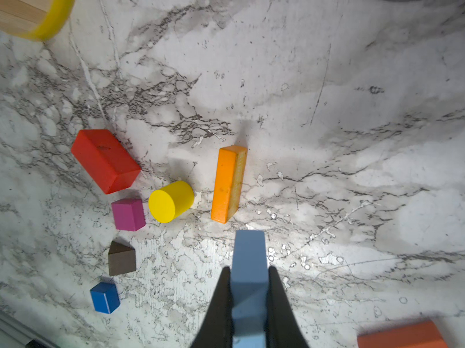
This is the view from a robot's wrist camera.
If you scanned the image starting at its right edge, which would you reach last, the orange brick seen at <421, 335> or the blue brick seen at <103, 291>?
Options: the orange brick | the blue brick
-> the blue brick
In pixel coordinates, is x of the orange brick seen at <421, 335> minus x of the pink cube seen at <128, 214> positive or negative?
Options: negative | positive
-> positive
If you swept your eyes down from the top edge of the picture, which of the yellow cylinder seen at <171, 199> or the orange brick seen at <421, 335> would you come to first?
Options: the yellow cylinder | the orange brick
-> the yellow cylinder
